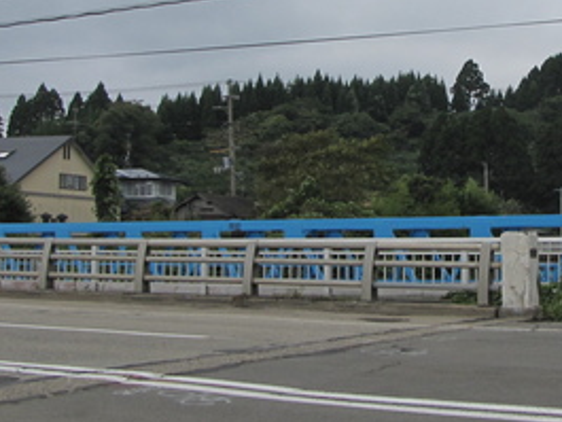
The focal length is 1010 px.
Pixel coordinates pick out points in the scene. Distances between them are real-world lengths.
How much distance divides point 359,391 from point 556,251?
9639 millimetres

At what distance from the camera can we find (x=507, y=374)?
976 cm

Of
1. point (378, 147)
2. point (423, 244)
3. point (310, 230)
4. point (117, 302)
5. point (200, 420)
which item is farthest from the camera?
point (378, 147)

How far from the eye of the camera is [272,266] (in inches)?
768

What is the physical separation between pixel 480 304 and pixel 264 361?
652 centimetres

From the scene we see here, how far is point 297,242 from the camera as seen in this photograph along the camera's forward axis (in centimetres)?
1909

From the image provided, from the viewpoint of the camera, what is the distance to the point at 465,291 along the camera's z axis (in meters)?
17.1

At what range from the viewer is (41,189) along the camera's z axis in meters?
75.3

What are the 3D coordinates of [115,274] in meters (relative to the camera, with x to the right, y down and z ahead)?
(-3.34, 1.28, 21.96)

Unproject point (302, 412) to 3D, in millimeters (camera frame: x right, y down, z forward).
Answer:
(186, 1568, 8200)

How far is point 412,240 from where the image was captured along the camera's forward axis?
58.9ft

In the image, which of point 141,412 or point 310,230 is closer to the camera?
point 141,412

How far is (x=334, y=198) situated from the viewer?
6243cm

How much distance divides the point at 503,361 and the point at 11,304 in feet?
40.5

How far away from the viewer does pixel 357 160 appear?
63924 millimetres

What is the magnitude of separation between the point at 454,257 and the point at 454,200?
40019 millimetres

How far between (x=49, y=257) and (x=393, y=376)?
47.7ft

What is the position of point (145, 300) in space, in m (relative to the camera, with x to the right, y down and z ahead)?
(-2.61, 1.72, 20.93)

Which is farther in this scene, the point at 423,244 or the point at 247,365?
the point at 423,244

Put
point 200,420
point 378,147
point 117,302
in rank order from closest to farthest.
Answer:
point 200,420
point 117,302
point 378,147

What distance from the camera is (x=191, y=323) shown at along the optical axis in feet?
51.4

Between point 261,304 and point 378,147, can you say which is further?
point 378,147

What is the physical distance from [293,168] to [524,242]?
49.2 m
